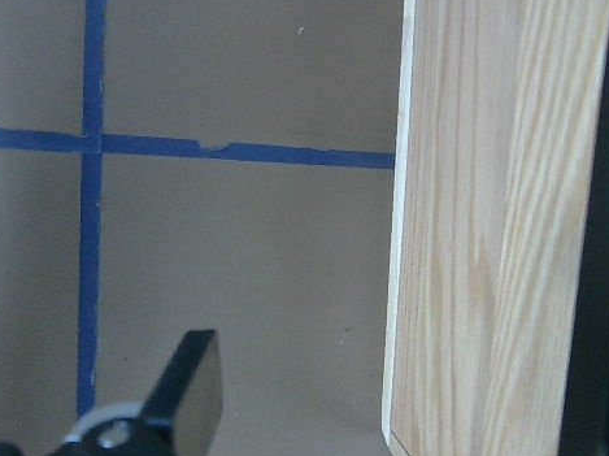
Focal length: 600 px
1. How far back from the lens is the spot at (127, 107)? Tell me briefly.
About 33.8 cm.
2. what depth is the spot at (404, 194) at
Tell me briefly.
It's 35.6 cm away.
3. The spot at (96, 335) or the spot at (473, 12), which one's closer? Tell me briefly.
The spot at (473, 12) is closest.
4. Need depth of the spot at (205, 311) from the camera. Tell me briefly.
The spot at (205, 311) sits about 36.6 cm away.
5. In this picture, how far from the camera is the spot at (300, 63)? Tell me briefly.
Roughly 35.4 cm from the viewpoint.
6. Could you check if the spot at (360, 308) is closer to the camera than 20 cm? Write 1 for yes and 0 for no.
0
